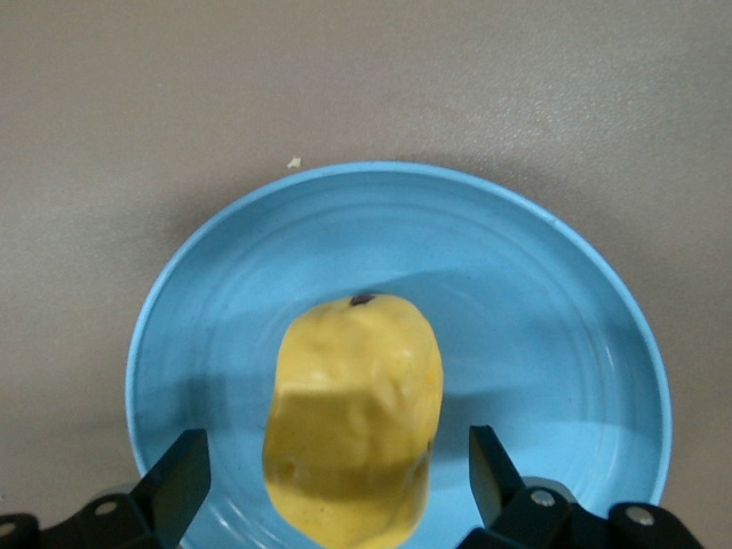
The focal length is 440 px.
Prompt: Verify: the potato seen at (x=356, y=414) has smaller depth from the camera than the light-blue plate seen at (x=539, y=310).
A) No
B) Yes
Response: B

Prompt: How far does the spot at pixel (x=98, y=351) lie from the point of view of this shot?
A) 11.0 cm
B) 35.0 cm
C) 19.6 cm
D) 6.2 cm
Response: C

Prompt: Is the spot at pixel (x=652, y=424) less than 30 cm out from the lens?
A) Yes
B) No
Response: A

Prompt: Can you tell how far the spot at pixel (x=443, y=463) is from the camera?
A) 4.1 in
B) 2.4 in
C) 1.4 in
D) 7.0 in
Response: D

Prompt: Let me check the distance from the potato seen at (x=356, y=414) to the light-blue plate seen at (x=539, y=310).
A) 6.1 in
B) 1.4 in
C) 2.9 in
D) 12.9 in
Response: C

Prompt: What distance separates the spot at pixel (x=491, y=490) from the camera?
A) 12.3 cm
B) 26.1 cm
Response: A

